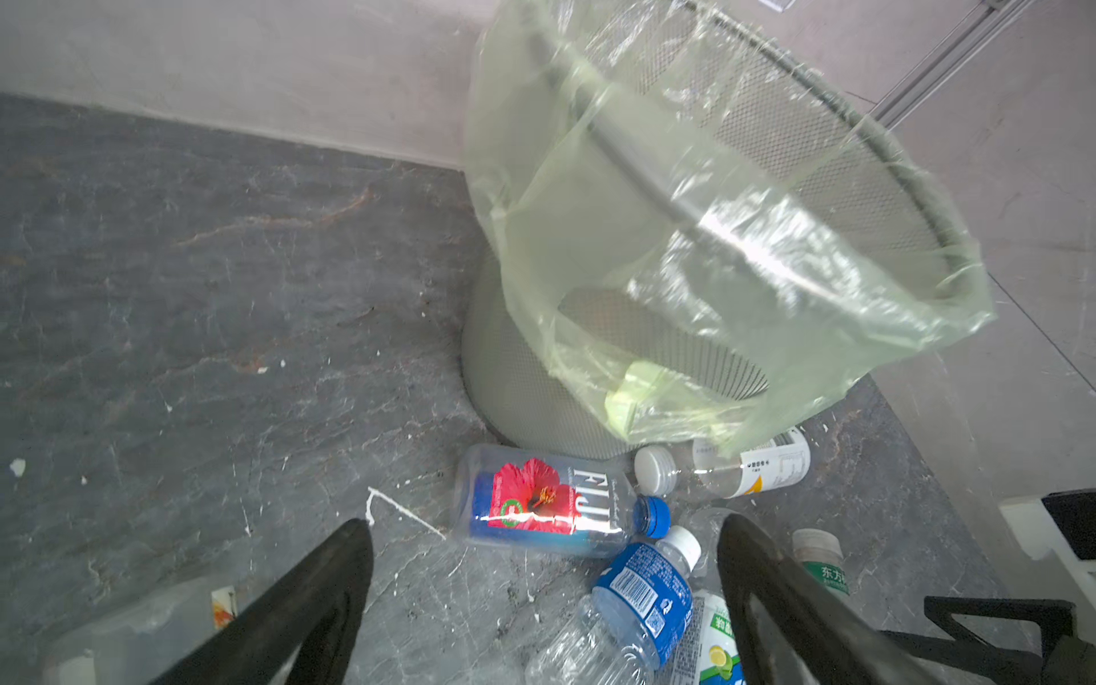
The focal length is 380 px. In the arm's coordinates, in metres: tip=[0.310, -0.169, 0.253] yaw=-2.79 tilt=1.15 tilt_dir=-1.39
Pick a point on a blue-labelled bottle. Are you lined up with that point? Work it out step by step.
Blue-labelled bottle: pixel (534, 500)
Where the gripper would land, going straight down: (431, 606)
Offset right in the image ≈ 0.052 m
Offset up in the image ≈ 0.055 m
Image right, in the arm's axes = (cos(yaw), sin(yaw)) = (cos(-2.79), sin(-2.79)) = (-0.939, -0.344)
Image up, in the arm's axes = (-sin(yaw), cos(yaw)) = (0.344, -0.939)
Move = offset right * image right + offset up * image up = 0.052 * (-0.939, -0.344) + 0.055 * (0.344, -0.939) = (-0.030, -0.070) m
Goal = tip + move = (0.310, -0.169) + (-0.030, -0.070) = (0.280, -0.239) m
Length of the move = sqrt((-0.030)^2 + (-0.070)^2) = 0.076 m
Lined up (within 0.02 m)? 0.076 >= 0.02, so no
